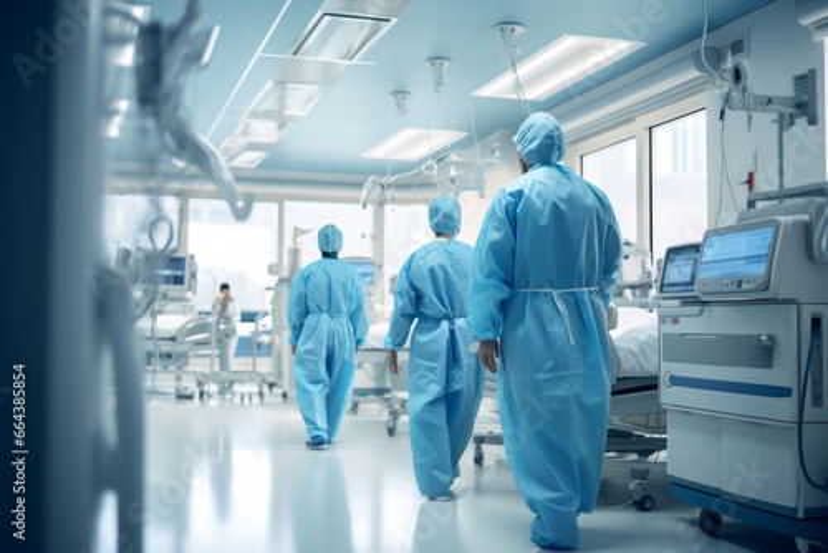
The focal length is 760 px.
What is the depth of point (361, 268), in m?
8.05
